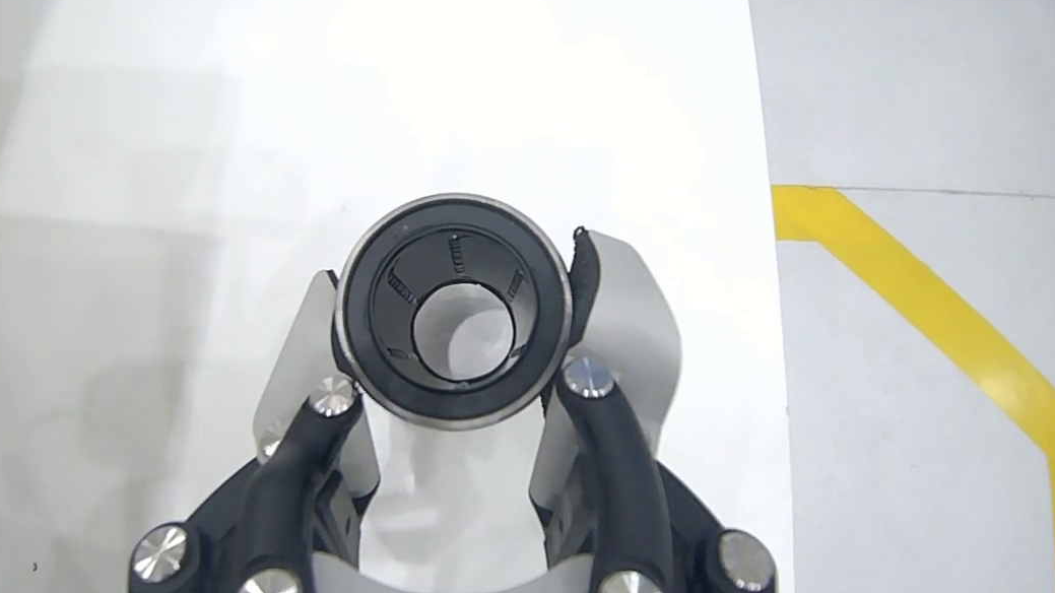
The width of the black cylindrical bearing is 5 cm.
